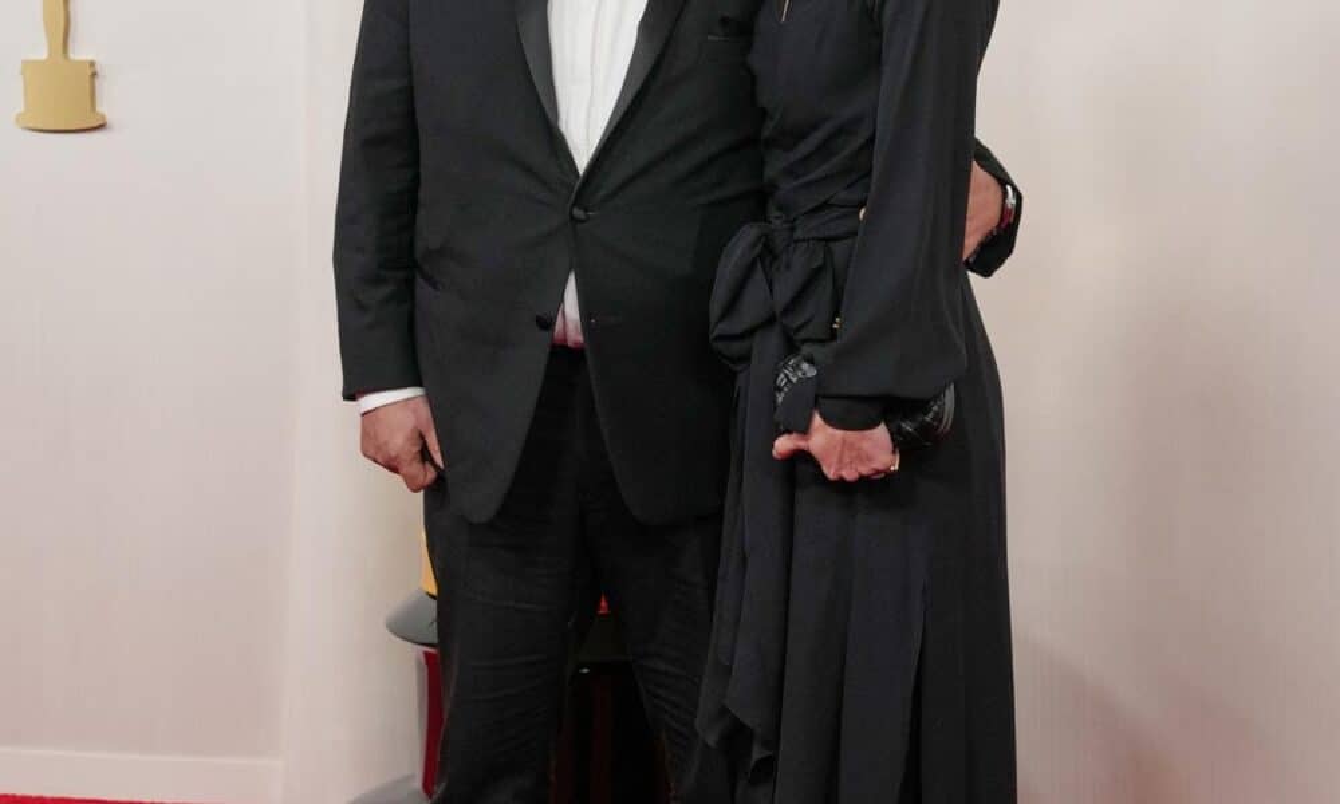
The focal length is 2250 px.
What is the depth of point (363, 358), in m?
3.161
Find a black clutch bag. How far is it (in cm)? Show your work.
Position in the image: (897, 416)
Endpoints: (773, 387), (953, 425)
Size in pixels = √((953 − 773)² + (425 − 387)²) = 184 px
True size ≈ 23.0 cm
Depth = focal length × true size ÷ size in pixels = 2250 × 23.0 ÷ 184 = 281.2 cm
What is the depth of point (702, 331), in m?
3.088
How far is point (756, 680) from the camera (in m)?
2.888
